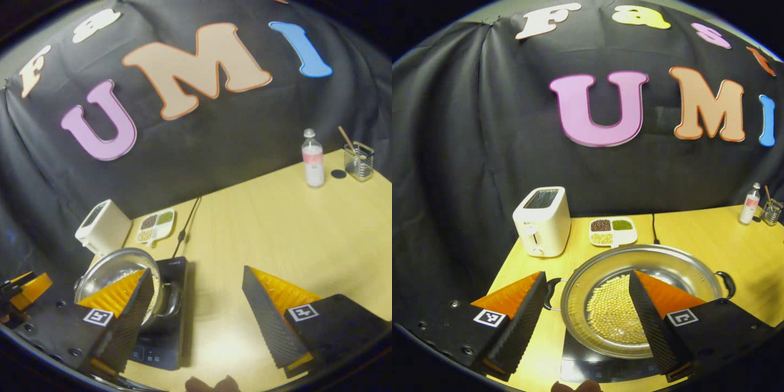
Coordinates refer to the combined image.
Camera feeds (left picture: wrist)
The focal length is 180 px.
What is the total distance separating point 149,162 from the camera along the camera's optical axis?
586 millimetres

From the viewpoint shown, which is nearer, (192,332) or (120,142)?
(192,332)

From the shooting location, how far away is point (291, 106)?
0.436 m

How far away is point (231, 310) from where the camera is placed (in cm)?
27.5

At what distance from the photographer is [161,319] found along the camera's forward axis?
0.267 meters

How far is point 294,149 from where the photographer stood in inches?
21.07

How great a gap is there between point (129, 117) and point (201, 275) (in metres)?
0.565

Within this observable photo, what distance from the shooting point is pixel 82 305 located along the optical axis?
0.216ft

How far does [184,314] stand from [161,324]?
65mm

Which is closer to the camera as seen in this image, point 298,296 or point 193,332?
point 298,296

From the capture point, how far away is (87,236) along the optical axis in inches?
19.22

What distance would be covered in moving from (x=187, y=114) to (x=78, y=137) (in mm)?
405

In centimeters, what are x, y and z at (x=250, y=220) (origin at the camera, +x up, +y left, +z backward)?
(-7.8, -15.3, -46.7)

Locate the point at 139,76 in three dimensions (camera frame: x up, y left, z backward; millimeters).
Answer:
(416, 171, -395)

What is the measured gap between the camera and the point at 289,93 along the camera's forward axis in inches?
16.03

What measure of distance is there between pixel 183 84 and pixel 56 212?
82.1 centimetres
